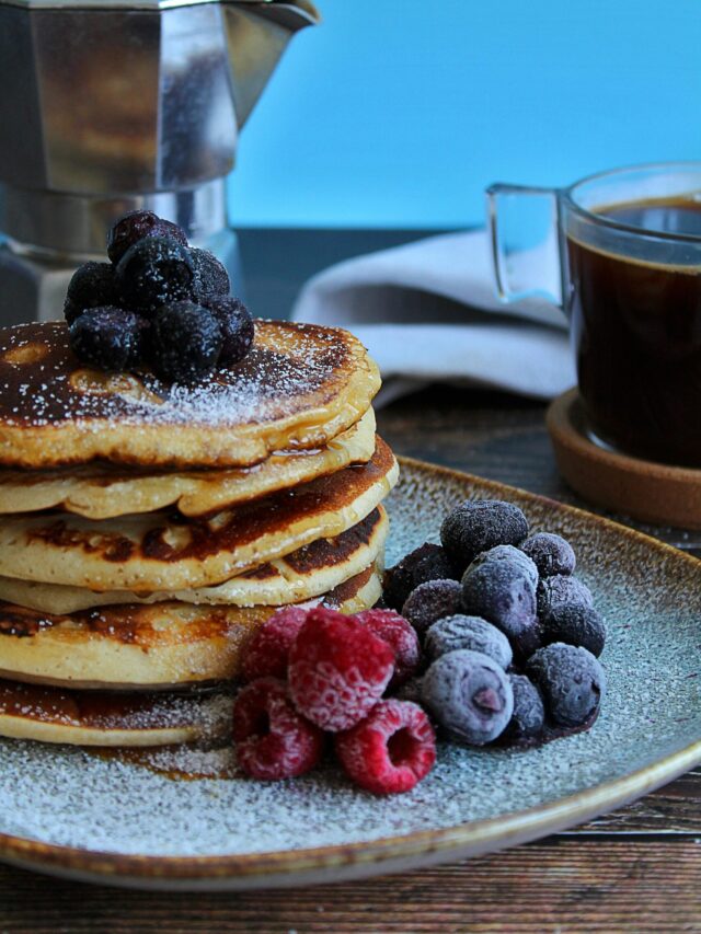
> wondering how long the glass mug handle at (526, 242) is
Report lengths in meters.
0.037 m
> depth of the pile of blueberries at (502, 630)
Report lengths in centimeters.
38.7 cm
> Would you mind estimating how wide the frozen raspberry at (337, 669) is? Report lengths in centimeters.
2.0 cm
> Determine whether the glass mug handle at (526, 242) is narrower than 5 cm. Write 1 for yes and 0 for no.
1
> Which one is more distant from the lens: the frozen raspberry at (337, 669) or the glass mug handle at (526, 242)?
the glass mug handle
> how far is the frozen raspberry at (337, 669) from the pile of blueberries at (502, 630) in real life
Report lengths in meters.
0.048 m
